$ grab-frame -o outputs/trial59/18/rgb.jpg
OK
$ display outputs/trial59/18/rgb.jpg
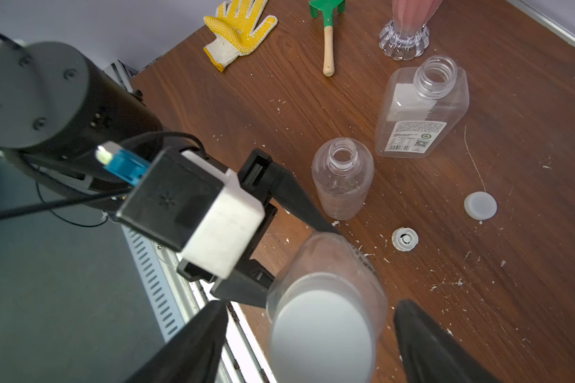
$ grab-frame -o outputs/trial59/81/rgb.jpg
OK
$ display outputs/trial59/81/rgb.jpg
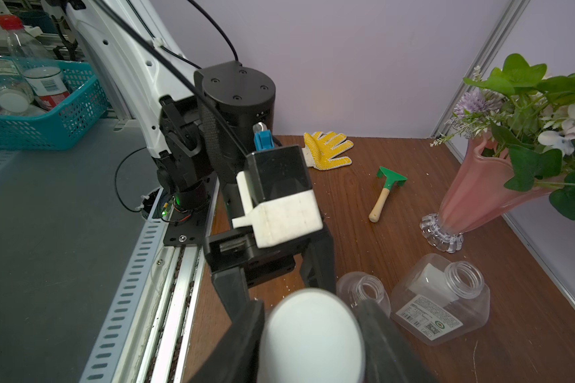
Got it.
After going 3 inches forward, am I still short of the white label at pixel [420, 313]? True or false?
True.
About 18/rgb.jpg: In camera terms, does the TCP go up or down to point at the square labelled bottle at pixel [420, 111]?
The answer is up.
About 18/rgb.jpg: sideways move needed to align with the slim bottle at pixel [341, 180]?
Around 1.7 inches right.
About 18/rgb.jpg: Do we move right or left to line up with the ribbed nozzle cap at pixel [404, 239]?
That's right.
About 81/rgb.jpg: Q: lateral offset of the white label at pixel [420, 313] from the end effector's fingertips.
6.8 inches right, roughly.
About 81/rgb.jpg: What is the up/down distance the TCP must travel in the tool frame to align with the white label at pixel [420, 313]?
That's 8.5 inches down, gripper frame.
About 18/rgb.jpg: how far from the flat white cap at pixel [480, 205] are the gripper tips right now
Something like 14.7 inches.
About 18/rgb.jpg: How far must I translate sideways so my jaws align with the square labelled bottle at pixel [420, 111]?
About 5.5 inches right.
